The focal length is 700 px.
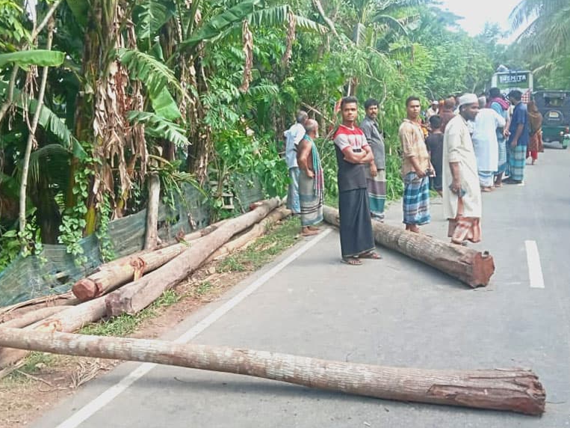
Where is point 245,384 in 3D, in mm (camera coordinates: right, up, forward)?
(-275, -1185, 4867)

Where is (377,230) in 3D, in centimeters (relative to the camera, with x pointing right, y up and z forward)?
(122, -21, 931)

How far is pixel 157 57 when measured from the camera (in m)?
9.54

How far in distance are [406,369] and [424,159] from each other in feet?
18.2

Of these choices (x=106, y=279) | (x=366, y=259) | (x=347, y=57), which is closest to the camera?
(x=106, y=279)

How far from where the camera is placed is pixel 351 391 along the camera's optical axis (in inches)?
179

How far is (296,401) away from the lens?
457 cm

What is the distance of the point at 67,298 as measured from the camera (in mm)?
6986

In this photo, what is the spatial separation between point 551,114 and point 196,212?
21792 mm

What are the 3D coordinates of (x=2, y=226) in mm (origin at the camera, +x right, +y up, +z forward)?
(-3351, -146, 8257)

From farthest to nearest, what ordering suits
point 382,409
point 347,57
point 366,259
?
point 347,57, point 366,259, point 382,409

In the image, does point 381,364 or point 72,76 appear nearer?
point 381,364

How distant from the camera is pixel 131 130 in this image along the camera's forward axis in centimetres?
847

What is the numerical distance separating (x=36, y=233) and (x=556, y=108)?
25.6 meters

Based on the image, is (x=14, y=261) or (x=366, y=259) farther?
(x=366, y=259)

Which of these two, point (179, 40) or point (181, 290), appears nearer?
point (181, 290)

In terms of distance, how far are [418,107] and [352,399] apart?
579 centimetres

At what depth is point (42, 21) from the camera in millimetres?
7272

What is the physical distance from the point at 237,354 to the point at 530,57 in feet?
123

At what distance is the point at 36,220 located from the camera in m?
8.77

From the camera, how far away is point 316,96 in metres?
15.0

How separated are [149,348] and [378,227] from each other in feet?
16.3

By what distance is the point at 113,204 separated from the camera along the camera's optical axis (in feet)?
28.8
